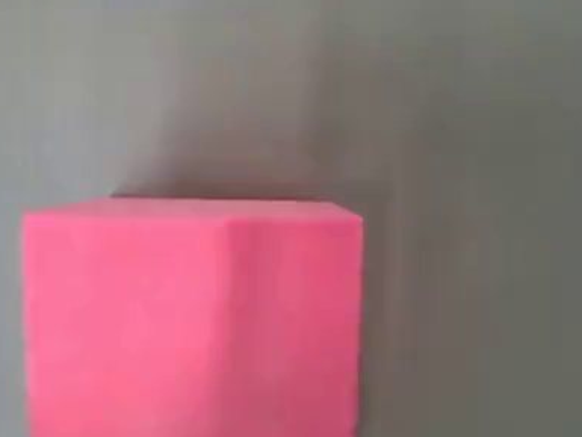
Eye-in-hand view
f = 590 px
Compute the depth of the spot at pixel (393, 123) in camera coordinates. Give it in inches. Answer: 6.4 in
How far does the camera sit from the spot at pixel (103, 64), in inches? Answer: 6.2 in
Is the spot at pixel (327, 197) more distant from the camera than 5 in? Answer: yes
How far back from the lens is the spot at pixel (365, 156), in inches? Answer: 6.4 in
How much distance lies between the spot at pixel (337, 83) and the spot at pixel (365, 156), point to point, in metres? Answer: 0.021 m
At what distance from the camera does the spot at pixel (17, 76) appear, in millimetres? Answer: 157 mm
